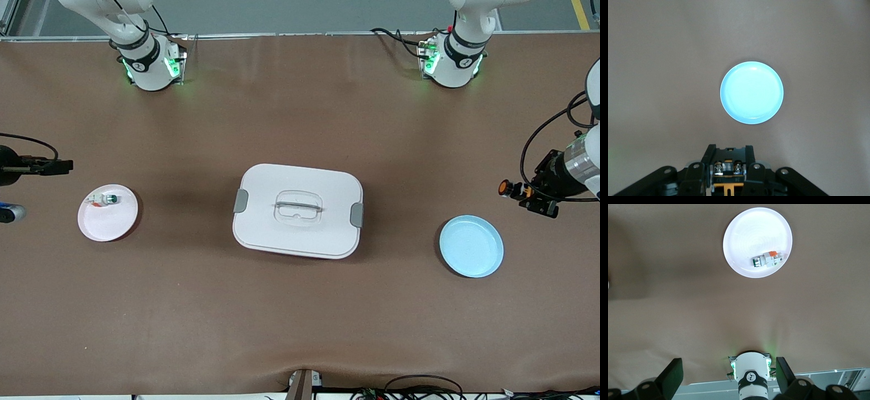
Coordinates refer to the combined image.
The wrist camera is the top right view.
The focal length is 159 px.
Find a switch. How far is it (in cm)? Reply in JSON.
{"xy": [729, 168], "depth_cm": 13.1}
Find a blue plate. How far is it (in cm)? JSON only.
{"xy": [751, 92], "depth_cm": 48.1}
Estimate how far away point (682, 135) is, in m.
0.521
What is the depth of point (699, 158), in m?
0.528
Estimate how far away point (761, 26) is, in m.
0.455
